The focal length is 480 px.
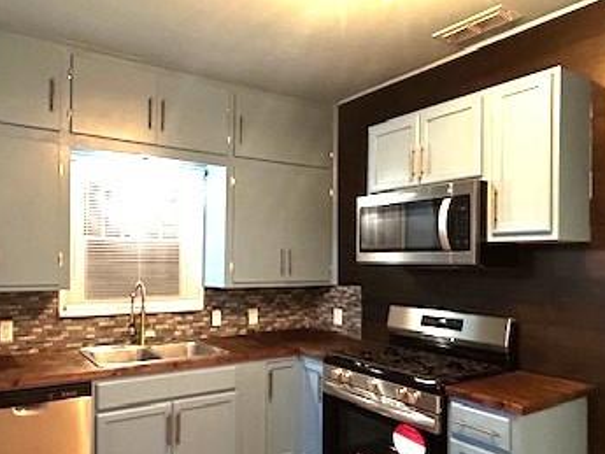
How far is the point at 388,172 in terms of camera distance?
293cm

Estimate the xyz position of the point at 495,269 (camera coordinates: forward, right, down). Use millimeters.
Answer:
(2714, 957, 230)

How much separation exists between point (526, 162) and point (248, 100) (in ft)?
5.39

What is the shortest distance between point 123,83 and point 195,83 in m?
0.47

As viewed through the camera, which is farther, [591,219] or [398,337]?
[398,337]

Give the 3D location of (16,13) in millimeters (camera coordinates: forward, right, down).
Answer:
(2065, -1317, -989)

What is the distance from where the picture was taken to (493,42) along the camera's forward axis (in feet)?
9.20

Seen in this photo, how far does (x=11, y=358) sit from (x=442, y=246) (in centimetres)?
227

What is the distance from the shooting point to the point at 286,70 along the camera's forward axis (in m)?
2.99

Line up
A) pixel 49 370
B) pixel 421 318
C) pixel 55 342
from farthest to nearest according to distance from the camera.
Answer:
1. pixel 421 318
2. pixel 55 342
3. pixel 49 370

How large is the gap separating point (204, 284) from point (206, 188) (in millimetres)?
654

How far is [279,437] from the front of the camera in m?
2.88

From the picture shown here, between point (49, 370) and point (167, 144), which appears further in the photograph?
point (167, 144)

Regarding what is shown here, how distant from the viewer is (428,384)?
222 cm

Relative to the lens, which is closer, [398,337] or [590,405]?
[590,405]

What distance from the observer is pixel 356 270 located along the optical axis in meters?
3.45

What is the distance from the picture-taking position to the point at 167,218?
3.13 meters

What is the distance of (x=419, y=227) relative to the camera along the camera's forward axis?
8.64 ft

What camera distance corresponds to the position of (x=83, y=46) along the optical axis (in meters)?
2.44

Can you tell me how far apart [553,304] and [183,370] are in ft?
5.97

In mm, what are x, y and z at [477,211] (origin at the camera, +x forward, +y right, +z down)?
(2413, 769, -61)

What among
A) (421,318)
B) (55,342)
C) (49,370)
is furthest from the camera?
(421,318)

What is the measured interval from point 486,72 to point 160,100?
177 centimetres
